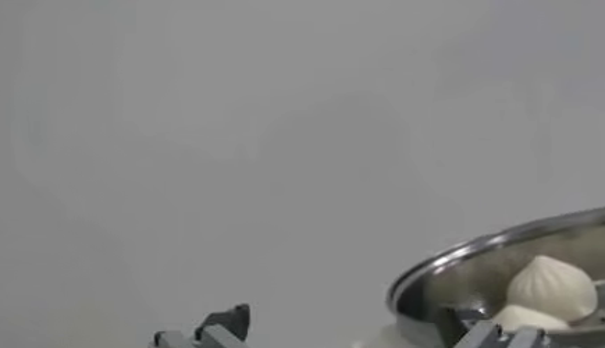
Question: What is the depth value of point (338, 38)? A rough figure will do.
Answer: About 26 inches

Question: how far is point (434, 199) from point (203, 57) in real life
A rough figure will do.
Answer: About 15 inches

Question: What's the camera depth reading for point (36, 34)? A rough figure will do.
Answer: About 25 inches

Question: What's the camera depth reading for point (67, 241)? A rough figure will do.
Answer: About 24 inches

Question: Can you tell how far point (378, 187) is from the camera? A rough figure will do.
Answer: About 26 inches

